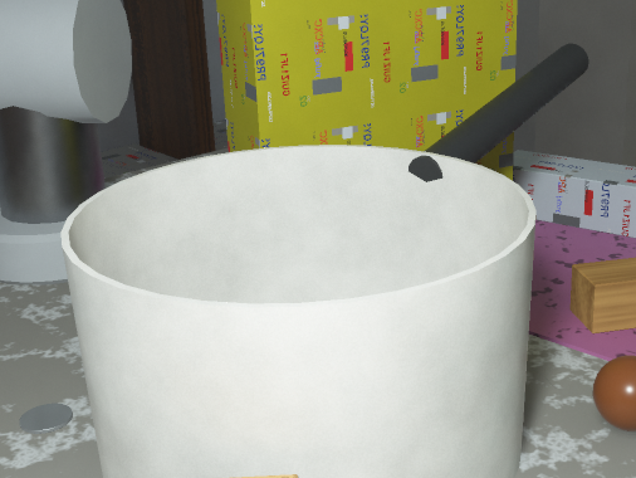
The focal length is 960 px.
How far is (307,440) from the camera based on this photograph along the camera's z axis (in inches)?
13.52

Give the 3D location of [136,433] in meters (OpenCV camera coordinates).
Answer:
(-0.068, 0.073, 0.371)

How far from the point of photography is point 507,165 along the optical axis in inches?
23.95

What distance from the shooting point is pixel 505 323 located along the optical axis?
369 millimetres

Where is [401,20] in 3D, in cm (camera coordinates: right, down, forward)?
(4.8, -12.5, 54.6)

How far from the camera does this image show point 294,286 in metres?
0.532

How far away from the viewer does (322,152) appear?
1.663 ft

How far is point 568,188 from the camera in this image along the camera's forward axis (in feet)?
2.239

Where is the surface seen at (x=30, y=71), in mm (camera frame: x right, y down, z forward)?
(-176, -103, 601)

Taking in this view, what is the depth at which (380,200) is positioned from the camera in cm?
50.8

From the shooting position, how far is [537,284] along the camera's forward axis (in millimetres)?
600

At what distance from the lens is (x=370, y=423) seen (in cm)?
34.4
